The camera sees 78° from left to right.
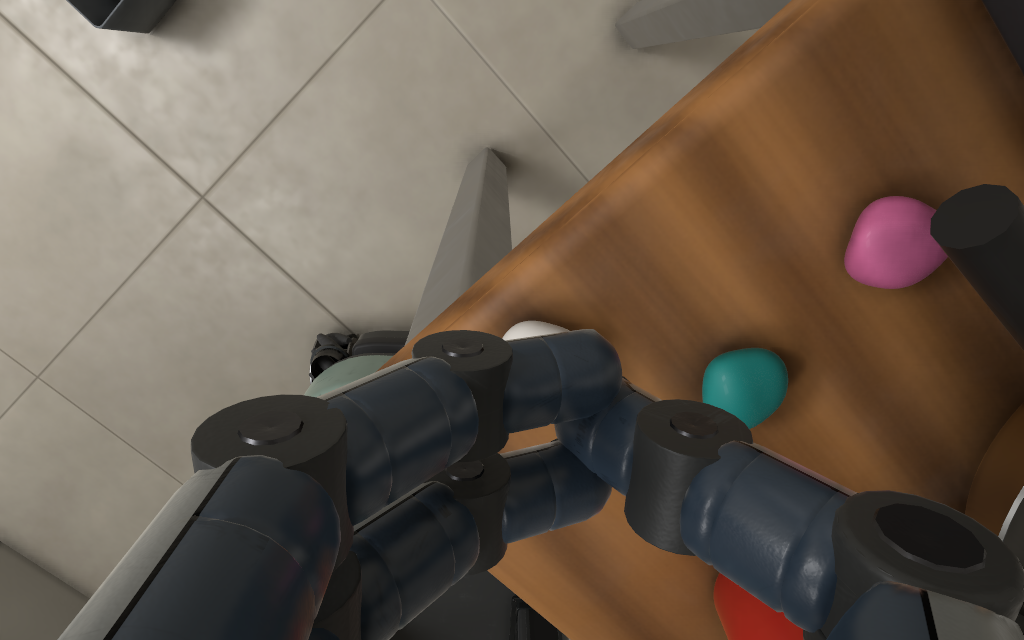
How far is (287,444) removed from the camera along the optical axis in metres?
0.07

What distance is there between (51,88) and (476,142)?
0.68 metres

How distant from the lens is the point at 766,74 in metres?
0.22

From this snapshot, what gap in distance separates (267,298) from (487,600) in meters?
0.66

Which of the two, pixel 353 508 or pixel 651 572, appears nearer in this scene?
pixel 353 508

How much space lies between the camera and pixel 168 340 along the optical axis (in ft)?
3.83

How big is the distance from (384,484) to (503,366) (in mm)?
26

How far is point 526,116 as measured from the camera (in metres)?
1.03

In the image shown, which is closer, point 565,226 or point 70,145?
point 565,226

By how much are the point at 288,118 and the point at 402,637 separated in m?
0.90

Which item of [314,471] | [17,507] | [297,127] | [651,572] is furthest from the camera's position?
[17,507]

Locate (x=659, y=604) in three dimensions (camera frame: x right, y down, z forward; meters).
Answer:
(0.072, 0.138, 0.306)

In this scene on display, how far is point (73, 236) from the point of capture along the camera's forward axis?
1092 millimetres

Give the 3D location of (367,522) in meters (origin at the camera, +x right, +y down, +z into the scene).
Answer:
(-0.022, 0.031, 0.095)

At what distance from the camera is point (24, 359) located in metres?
1.18

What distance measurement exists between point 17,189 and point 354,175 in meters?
0.57

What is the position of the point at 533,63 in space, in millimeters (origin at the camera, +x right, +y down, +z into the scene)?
(34, -408, 1003)

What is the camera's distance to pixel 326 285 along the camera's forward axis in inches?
44.60

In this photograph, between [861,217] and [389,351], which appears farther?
[389,351]

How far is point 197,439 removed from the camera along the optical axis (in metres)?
0.07

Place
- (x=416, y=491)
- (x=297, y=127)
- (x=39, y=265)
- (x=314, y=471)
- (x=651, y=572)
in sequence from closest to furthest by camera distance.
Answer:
1. (x=314, y=471)
2. (x=416, y=491)
3. (x=651, y=572)
4. (x=297, y=127)
5. (x=39, y=265)

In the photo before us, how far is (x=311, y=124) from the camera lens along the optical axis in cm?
103.1

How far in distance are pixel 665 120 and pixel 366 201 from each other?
0.90 meters
